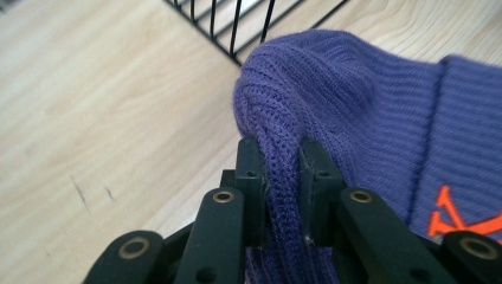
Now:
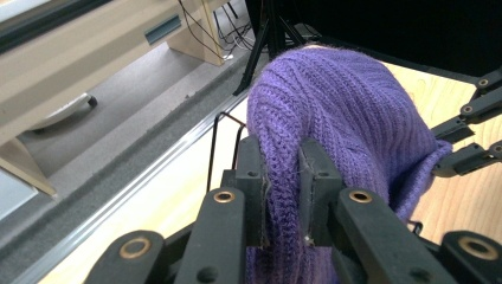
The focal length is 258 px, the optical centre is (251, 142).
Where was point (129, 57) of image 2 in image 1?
out of view
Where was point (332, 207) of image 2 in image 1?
on the gripper
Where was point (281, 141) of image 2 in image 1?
moved
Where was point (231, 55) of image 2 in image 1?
out of view
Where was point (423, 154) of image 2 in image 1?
moved
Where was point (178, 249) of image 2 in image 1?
on the gripper
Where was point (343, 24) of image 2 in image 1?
out of view
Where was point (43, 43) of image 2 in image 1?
out of view
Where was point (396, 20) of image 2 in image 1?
out of view
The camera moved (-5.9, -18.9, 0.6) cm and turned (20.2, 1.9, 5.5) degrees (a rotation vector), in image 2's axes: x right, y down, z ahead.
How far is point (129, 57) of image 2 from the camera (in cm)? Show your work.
In image 1: out of view, so can't triangulate
Depth by eye ≈ 120.3 cm
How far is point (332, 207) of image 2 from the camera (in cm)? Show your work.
In image 1: it moves with the camera, so can't triangulate
Depth by eye ≈ 7.8 cm
